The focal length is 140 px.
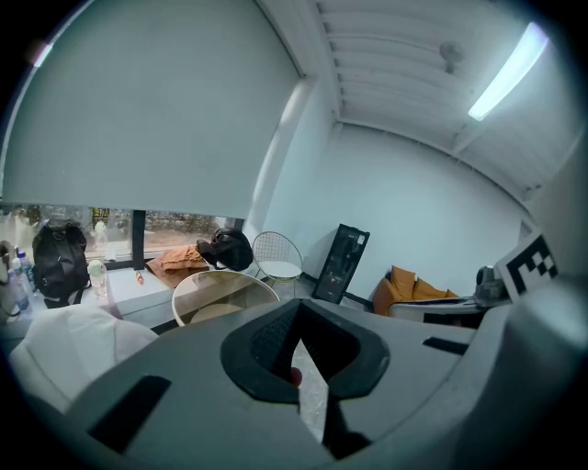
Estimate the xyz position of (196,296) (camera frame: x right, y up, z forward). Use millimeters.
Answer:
(-620, -380, 710)

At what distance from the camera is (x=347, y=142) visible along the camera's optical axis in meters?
1.83

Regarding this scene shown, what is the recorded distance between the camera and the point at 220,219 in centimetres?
137.4

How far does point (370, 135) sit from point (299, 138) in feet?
4.37

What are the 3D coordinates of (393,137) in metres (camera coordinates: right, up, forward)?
(1.491, 1.500, 1.580)

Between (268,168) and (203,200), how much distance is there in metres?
0.68

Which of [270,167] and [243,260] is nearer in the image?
[243,260]

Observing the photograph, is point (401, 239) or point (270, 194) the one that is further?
point (401, 239)

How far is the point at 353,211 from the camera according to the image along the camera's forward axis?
189.1cm

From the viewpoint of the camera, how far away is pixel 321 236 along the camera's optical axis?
2.08m

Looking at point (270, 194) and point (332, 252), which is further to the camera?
point (332, 252)

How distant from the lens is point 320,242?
6.871 feet

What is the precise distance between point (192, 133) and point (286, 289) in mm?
1837

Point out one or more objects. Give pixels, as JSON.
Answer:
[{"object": "glass table", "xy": [220, 298]}]

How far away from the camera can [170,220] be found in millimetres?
917

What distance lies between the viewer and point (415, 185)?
1539 millimetres

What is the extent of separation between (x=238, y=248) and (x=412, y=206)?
2.22m

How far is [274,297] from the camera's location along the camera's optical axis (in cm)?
86.0
